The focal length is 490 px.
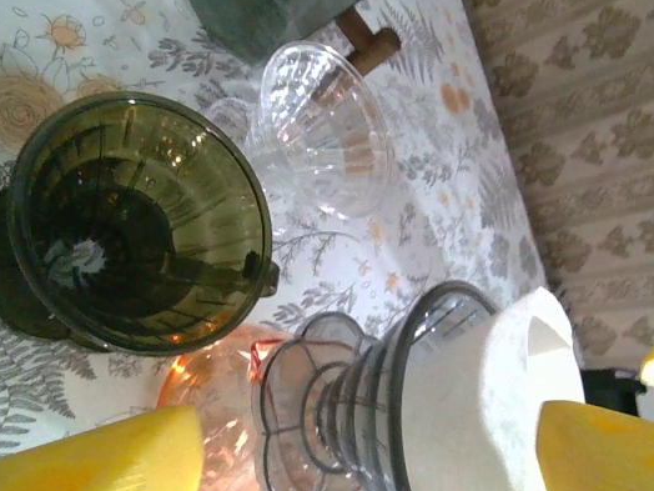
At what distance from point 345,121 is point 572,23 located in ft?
1.678

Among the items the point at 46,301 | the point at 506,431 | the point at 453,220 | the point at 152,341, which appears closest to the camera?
the point at 506,431

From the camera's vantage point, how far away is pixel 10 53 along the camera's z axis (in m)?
0.248

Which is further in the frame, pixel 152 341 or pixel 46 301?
pixel 152 341

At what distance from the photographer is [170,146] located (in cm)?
22.4

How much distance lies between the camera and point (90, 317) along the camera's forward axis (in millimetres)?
175

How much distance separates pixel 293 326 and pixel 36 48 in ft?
0.714

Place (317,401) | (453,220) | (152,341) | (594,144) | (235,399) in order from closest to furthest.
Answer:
(152,341)
(317,401)
(235,399)
(453,220)
(594,144)

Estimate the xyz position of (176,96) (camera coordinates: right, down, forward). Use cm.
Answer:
(-9.4, -9.3, 31.1)

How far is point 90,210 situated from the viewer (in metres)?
0.237

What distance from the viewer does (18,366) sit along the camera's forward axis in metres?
0.224

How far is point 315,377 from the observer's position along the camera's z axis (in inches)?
8.66

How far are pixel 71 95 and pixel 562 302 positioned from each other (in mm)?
708

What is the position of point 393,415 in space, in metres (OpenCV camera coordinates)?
(0.020, 0.052, 0.147)

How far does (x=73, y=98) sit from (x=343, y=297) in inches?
8.77

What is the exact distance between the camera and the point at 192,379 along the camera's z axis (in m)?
0.273

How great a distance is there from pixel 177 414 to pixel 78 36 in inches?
10.22

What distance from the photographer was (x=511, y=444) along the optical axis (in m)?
0.133

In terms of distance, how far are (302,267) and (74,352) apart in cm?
16.0

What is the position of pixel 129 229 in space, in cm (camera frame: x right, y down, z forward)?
(-10.0, -0.8, 25.3)

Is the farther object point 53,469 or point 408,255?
point 408,255

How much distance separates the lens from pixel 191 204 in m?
0.243

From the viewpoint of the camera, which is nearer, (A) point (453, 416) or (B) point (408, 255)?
(A) point (453, 416)
